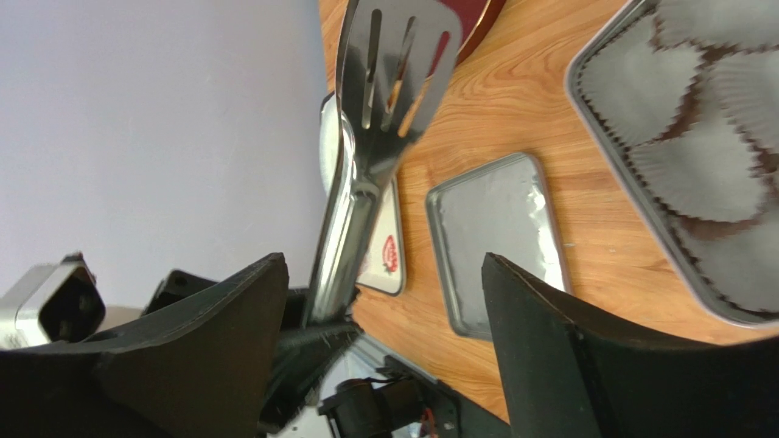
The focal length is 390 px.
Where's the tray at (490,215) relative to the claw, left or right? right
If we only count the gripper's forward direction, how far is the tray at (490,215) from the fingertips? approximately 188 millimeters
